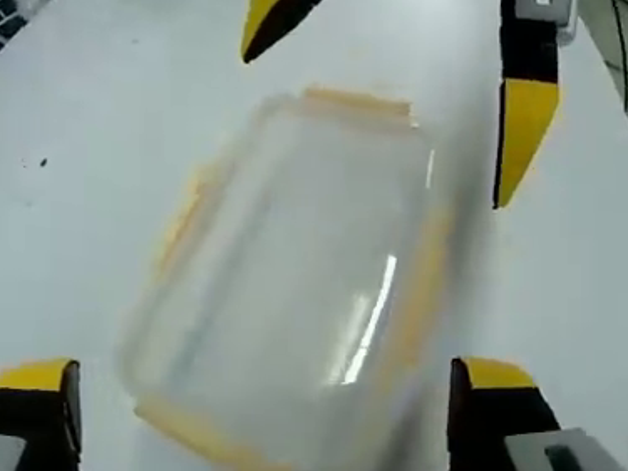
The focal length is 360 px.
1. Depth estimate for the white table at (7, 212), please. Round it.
0.27 metres
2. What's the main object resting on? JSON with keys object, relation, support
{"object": "clear container", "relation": "on", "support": "white table"}
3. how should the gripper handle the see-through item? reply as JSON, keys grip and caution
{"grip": "close gently on opposite sides and keep it level", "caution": "surface is shiny and transparent, so it may slip and depth readings may be unreliable"}
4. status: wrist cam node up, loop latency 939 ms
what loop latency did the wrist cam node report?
It reported a loop latency of 939 ms.
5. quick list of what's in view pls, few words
clear container with yellow-orange edges, white table, black and yellow gripper fingers
